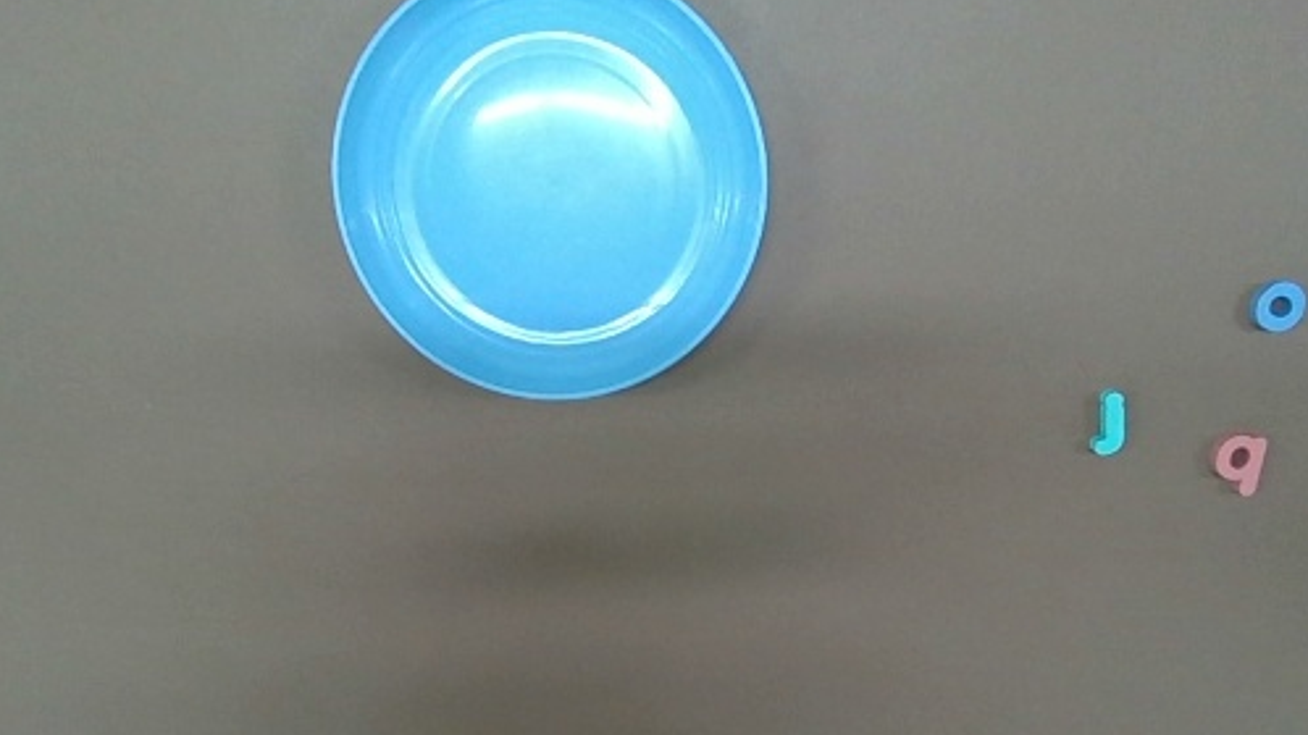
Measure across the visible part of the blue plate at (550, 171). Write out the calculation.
Actual span: about 19.8 cm
Opposite edges: (334, 175), (765, 175)
Span in pixels = 765 - 334 = 431 px
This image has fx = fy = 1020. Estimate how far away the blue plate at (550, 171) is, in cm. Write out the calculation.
Distance = focal length * actual span / span in pixels = 1020 * 19.8 / 431 = 46.9 cm
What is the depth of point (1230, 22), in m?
0.468
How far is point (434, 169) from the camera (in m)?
0.480
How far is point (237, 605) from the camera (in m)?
0.548
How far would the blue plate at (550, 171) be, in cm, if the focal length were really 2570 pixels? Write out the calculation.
Distance = focal length * actual span / span in pixels = 2570 * 19.8 / 431 = 118.1 cm
